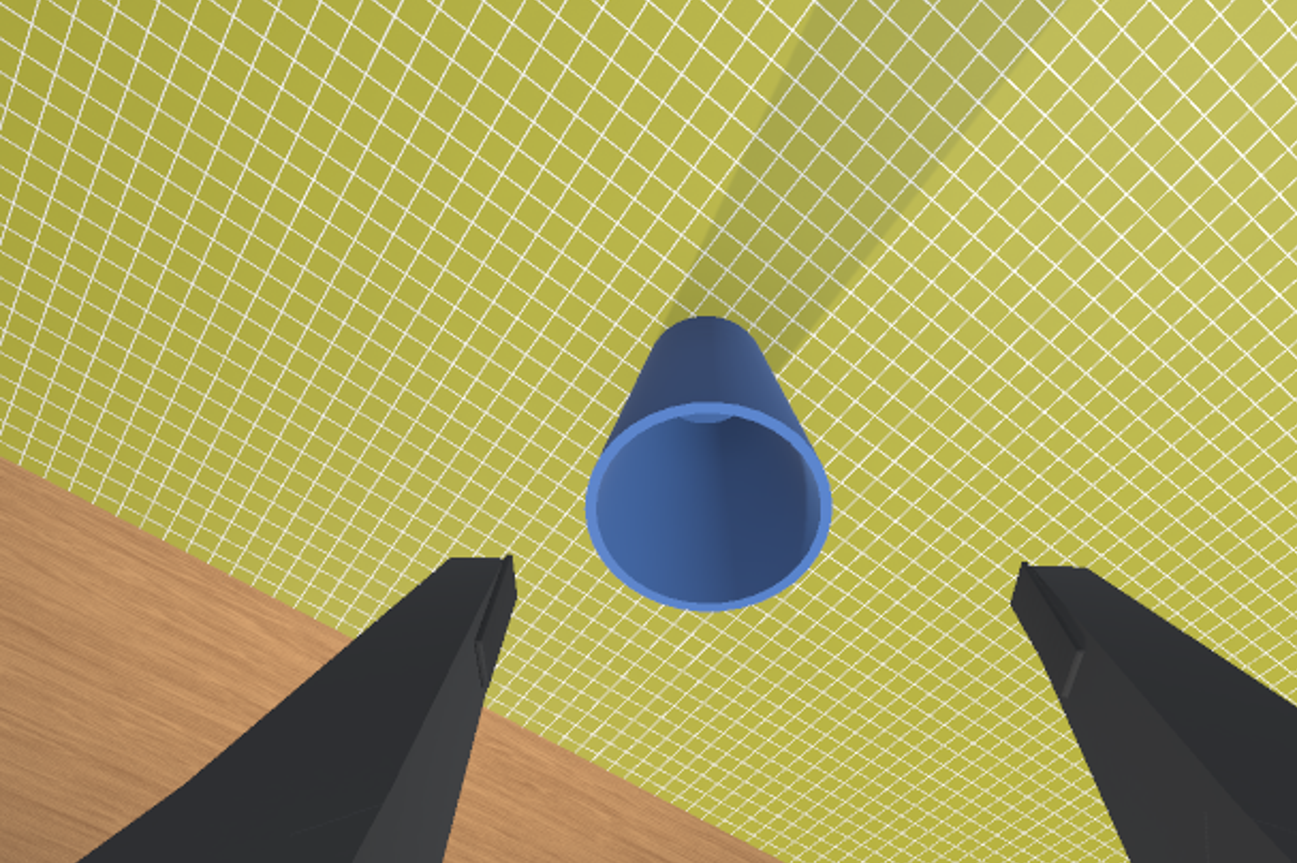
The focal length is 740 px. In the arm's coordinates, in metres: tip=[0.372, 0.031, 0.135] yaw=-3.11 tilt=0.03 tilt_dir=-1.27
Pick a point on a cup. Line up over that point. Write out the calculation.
Cup: at (708, 477)
Going straight down, the gripper lands at: (722, 248)
Gap right in the image ~ -0.004 m
Gap up in the image ~ -0.072 m
Image right, in the arm's axes = (cos(yaw), sin(yaw)) = (cos(-3.11), sin(-3.11)) = (-1.000, -0.032)
Image up, in the arm's axes = (-sin(yaw), cos(yaw)) = (0.032, -1.000)
Move = gap right * image right + gap up * image up = -0.004 * (-1.000, -0.032) + (-0.072) * (0.032, -1.000) = (0.002, 0.072) m
Goal = tip + move = (0.372, 0.031) + (0.002, 0.072) = (0.374, 0.103) m
Distance to move = sqrt(0.002**2 + 0.072**2) = 0.072 m
Lined up already (within 0.02 m)? 0.072 >= 0.02, so no
